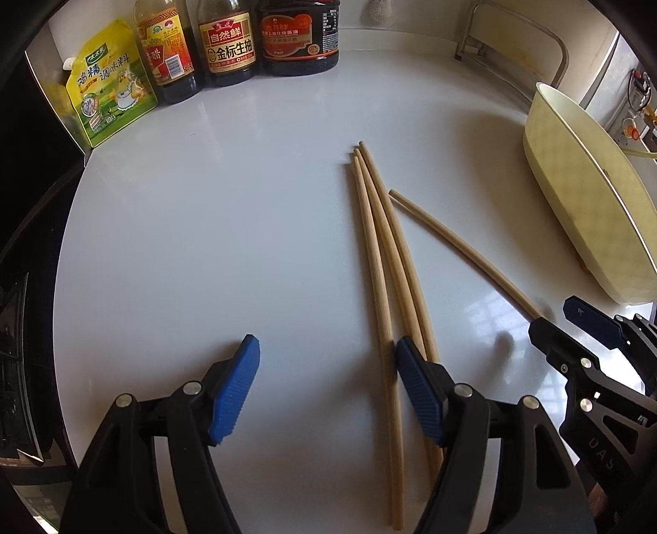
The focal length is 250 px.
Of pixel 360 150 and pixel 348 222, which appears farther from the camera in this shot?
pixel 360 150

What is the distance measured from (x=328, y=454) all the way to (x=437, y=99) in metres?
0.34

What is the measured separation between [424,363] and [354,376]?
0.04 meters

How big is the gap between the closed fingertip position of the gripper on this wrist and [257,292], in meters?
0.05

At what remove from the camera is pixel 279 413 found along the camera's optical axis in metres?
0.11

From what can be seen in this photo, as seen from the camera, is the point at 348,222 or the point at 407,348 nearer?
the point at 407,348

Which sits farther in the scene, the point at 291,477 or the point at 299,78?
the point at 299,78

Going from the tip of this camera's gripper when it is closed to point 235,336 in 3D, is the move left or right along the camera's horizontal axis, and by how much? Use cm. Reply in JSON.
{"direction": "left", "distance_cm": 4.9}

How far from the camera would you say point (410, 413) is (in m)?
0.11

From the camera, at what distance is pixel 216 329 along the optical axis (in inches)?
4.94

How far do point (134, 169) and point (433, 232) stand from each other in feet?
0.90

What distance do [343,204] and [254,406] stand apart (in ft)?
0.42

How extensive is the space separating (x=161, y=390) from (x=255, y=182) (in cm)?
14.9

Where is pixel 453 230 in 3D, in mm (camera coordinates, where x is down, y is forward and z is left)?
(-30, 150, -83)

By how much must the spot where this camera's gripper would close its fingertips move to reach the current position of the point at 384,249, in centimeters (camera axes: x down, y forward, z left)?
(-5.0, 1.2, -3.3)

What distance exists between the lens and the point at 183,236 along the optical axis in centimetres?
14.7

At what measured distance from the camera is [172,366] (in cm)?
11.6

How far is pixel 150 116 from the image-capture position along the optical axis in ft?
0.72

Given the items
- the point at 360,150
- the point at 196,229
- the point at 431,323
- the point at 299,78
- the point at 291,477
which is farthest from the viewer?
the point at 299,78

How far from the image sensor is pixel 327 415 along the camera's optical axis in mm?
110

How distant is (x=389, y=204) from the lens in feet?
0.50

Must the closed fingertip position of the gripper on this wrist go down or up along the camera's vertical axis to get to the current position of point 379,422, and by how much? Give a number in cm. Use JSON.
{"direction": "down", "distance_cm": 3.8}

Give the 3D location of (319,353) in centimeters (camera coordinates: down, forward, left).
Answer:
(3.9, 12.2, 0.4)

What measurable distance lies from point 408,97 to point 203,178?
9.02 inches

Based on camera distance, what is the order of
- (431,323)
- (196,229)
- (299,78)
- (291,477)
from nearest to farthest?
(291,477), (431,323), (196,229), (299,78)

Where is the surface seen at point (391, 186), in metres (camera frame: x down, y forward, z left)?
(-0.062, 0.163, -0.044)

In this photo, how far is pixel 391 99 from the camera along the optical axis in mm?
213
